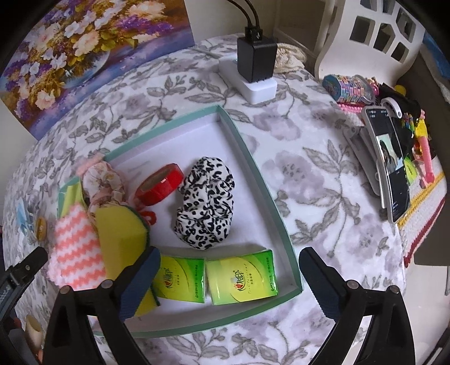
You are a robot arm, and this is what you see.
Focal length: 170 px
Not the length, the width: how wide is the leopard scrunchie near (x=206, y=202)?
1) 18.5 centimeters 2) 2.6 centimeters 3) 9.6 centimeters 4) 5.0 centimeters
4) 5.0 centimeters
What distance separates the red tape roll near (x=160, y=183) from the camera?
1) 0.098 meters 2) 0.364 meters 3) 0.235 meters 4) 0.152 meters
4) 0.152 meters
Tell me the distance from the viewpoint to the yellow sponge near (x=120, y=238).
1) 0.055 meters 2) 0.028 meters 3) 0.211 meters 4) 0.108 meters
4) 0.108 meters
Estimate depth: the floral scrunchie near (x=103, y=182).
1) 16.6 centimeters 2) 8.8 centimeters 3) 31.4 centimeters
1) 16.6 centimeters
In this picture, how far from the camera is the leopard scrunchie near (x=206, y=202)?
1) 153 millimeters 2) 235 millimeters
1) 153 millimeters
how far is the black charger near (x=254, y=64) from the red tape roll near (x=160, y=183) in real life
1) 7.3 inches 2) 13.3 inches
1) 7.3 inches
